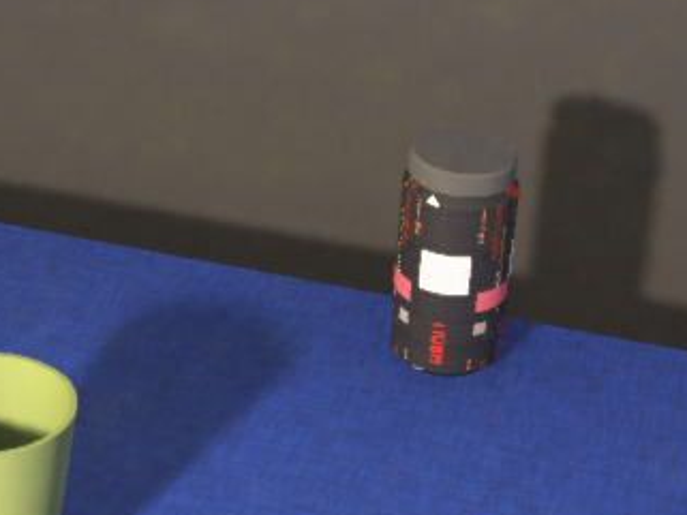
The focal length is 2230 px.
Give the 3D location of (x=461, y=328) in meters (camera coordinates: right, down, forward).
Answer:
(0.066, 0.039, 1.249)

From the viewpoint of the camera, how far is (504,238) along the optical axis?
4.045 ft

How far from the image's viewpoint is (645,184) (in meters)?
1.470

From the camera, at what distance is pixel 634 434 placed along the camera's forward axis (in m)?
1.233

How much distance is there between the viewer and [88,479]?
1164mm

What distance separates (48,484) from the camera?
1022mm

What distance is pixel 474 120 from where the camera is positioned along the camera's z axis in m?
1.479

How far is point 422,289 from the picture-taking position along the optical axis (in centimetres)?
124.2

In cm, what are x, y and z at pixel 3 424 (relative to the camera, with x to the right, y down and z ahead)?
(-16.4, 8.1, 107.5)

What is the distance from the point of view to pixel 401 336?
1268 millimetres

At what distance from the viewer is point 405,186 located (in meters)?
1.230
